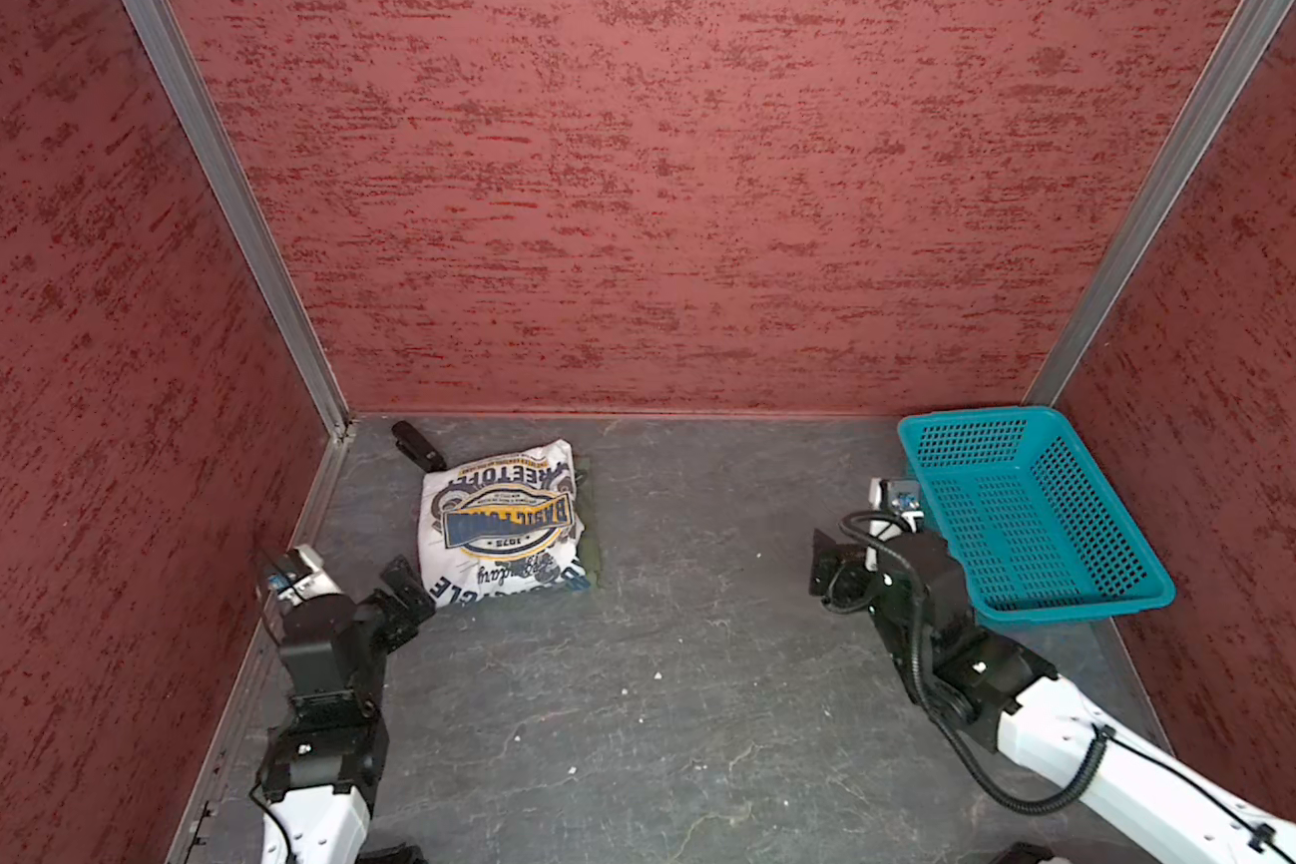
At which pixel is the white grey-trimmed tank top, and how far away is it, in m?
(492, 524), 0.995 m
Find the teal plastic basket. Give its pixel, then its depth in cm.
(1015, 496), 114.2 cm
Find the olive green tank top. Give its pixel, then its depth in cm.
(582, 468), 113.2 cm
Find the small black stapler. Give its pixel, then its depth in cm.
(408, 441), 116.3 cm
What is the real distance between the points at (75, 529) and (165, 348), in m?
0.238
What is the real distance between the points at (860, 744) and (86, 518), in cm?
88.3
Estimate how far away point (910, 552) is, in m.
0.613
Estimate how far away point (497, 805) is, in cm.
83.6
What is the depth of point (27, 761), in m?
0.650
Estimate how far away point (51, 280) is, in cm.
67.5
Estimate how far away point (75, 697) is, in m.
0.704
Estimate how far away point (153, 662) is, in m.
0.815
